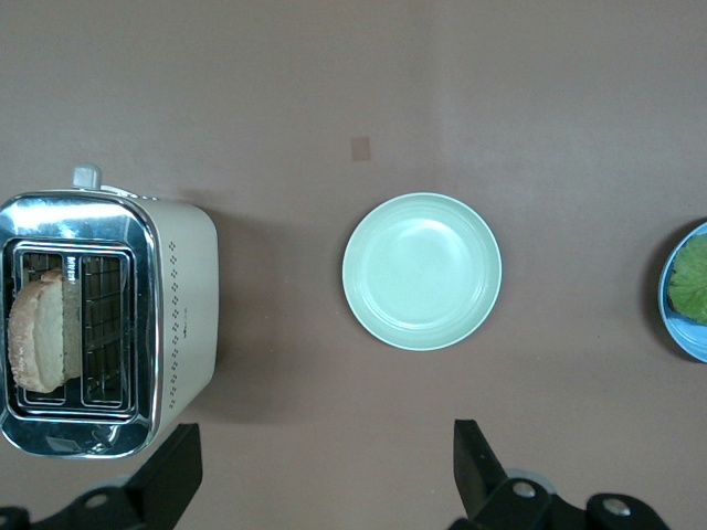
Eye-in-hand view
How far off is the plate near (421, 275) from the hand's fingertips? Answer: Approximately 15.9 inches.
